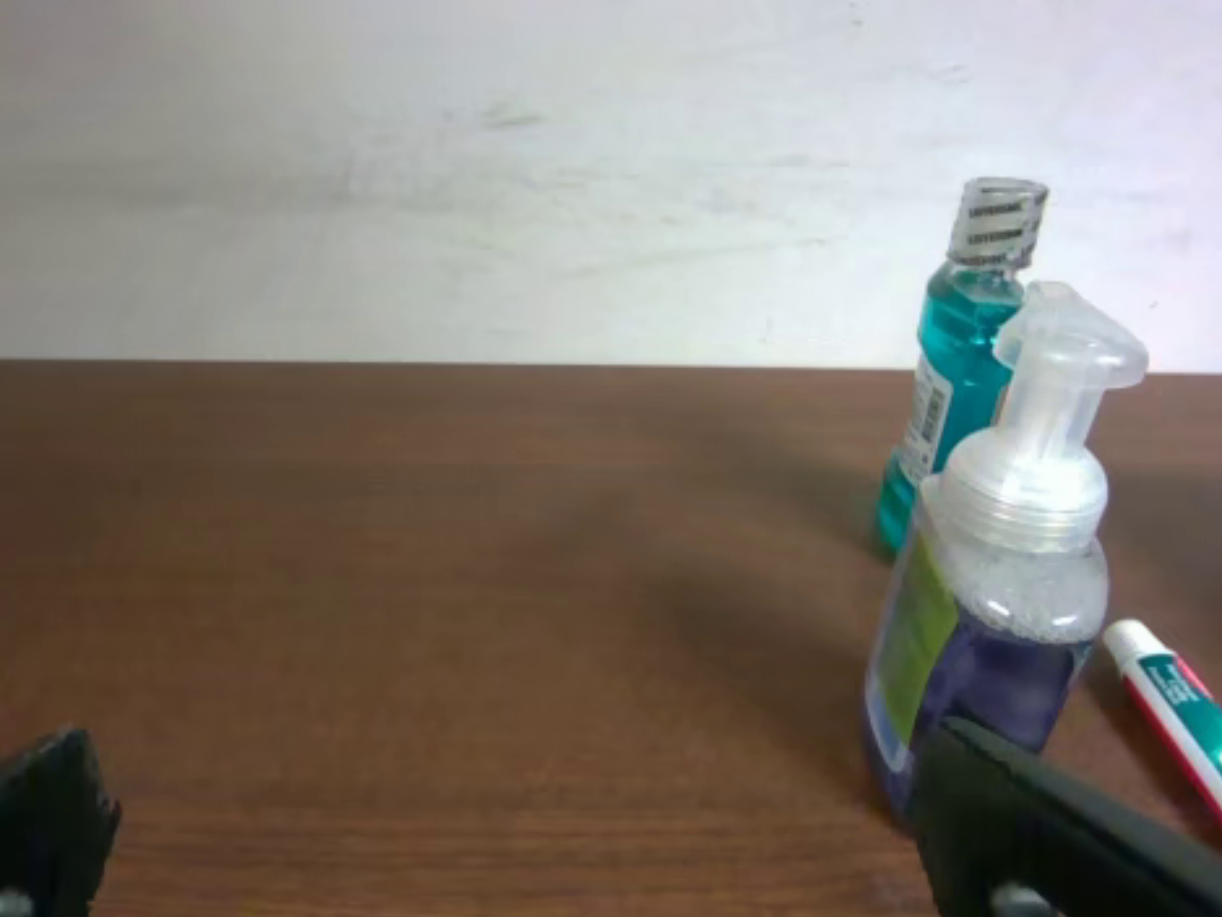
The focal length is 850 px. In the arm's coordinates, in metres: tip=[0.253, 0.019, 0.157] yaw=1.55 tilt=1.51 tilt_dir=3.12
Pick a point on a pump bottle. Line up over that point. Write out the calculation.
Pump bottle: at (996, 574)
Going straight down, the gripper lands: below the image
Gap right in the image: about 0.134 m
Gap up in the image: about 0.125 m
Image right, in the arm's axes = (cos(yaw), sin(yaw)) = (cos(1.55), sin(1.55)) = (0.021, 1.000)
Image up, in the arm's axes = (-sin(yaw), cos(yaw)) = (-1.000, 0.021)
Move = gap right * image right + gap up * image up = 0.134 * (0.021, 1.000) + 0.125 * (-1.000, 0.021) = (-0.122, 0.137) m
Target = tip + move = (0.253, 0.019) + (-0.122, 0.137) = (0.131, 0.156) m
Distance to move = sqrt((-0.122)^2 + 0.137^2) = 0.183 m
Already lined up (within 0.02 m)? 0.183 >= 0.02, so no
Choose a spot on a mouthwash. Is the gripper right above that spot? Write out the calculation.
Mouthwash: at (954, 366)
Going straight down, the gripper lands: below the image
Gap right in the image: about 0.186 m
Gap up in the image: about 0.270 m
Image right, in the arm's axes = (cos(yaw), sin(yaw)) = (cos(1.55), sin(1.55)) = (0.021, 1.000)
Image up, in the arm's axes = (-sin(yaw), cos(yaw)) = (-1.000, 0.021)
Move = gap right * image right + gap up * image up = 0.186 * (0.021, 1.000) + 0.270 * (-1.000, 0.021) = (-0.266, 0.192) m
Target = tip + move = (0.253, 0.019) + (-0.266, 0.192) = (-0.013, 0.211) m
Distance to move = sqrt((-0.266)^2 + 0.192^2) = 0.328 m
Lined up (within 0.02 m)? 0.328 >= 0.02, so no
